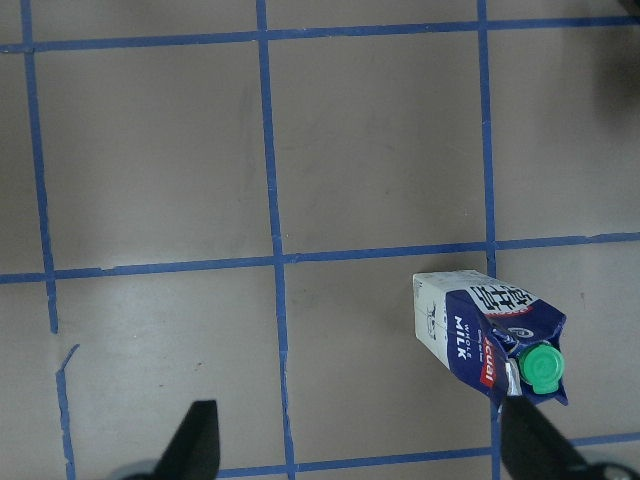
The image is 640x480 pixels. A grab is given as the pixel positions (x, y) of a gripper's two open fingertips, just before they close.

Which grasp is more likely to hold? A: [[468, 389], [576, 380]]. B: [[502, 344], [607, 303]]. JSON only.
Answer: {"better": "A", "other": "finger_hits_object"}

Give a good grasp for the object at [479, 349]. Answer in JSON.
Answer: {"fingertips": [[464, 386], [570, 342]]}

